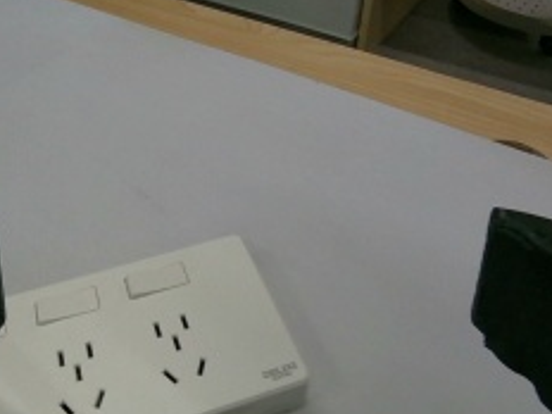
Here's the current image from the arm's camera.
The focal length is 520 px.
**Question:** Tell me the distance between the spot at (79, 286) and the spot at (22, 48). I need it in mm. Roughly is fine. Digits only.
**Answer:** 307

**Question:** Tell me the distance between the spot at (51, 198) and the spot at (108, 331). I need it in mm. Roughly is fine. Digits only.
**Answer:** 127

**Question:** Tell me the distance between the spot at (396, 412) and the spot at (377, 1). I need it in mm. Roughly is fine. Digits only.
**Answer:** 1416

